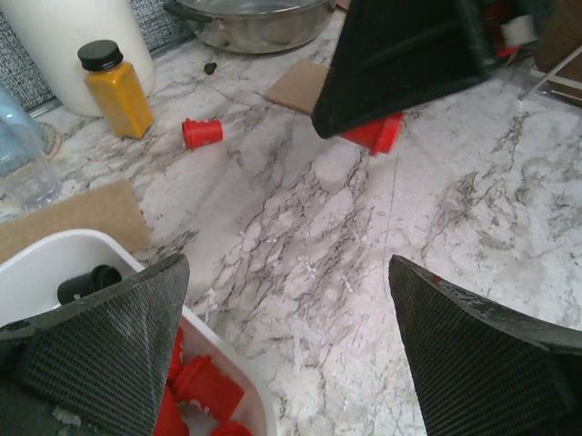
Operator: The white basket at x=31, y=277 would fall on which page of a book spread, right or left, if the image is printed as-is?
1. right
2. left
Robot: 2. left
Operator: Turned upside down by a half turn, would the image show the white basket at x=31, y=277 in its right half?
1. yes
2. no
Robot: 1. yes
